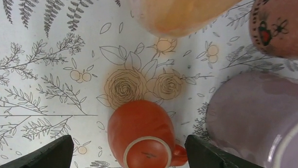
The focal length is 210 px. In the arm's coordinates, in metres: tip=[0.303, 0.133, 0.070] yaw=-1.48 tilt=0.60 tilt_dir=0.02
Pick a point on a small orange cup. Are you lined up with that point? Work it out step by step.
Small orange cup: at (143, 141)
Going straight down, the gripper lands at: (128, 130)
Offset right in the image ≈ 0.012 m
Offset up in the image ≈ -0.005 m
Image right, in the arm's axes = (cos(yaw), sin(yaw)) = (cos(-1.48), sin(-1.48)) = (0.091, -0.996)
Image up, in the arm's axes = (-sin(yaw), cos(yaw)) = (0.996, 0.091)
Move = offset right · image right + offset up · image up = 0.012 · (0.091, -0.996) + (-0.005) · (0.996, 0.091) = (-0.004, -0.012) m
New position = tip + move = (0.303, 0.133) + (-0.004, -0.012) = (0.299, 0.121) m
Distance to move = √((-0.004)² + (-0.012)²) = 0.013 m
Lined up (within 0.02 m)? 0.013 < 0.02, so yes
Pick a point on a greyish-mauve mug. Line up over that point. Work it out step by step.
Greyish-mauve mug: at (257, 111)
Going straight down, the gripper lands at: (128, 130)
Offset right in the image ≈ 0.094 m
Offset up in the image ≈ 0.019 m
Image right, in the arm's axes = (cos(yaw), sin(yaw)) = (cos(-1.48), sin(-1.48)) = (0.091, -0.996)
Image up, in the arm's axes = (-sin(yaw), cos(yaw)) = (0.996, 0.091)
Move = offset right · image right + offset up · image up = 0.094 · (0.091, -0.996) + 0.019 · (0.996, 0.091) = (0.027, -0.092) m
New position = tip + move = (0.303, 0.133) + (0.027, -0.092) = (0.330, 0.041) m
Distance to move = √(0.027² + (-0.092)²) = 0.096 m
Lined up already (within 0.02 m)? 0.096 ≥ 0.02, so no
